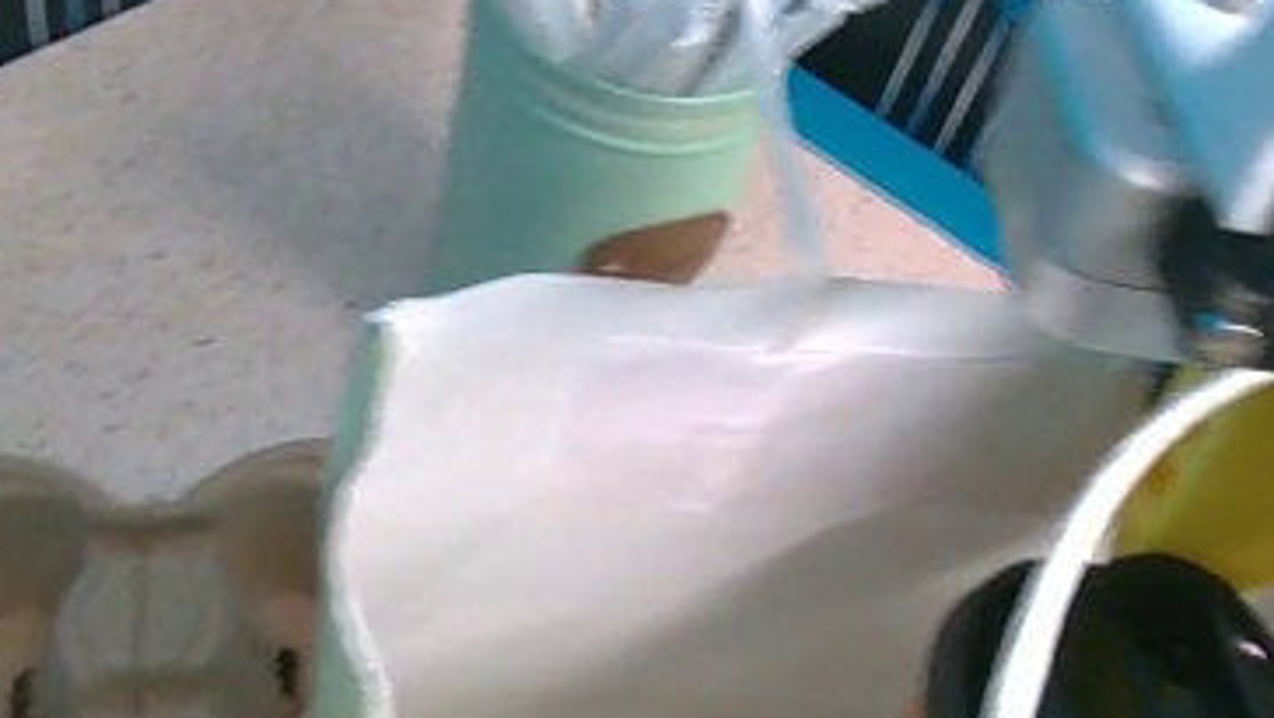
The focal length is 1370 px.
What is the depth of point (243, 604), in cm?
34.9
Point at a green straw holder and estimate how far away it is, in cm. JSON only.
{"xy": [575, 173], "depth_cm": 43.4}
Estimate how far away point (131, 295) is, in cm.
50.3
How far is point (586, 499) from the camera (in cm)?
24.1
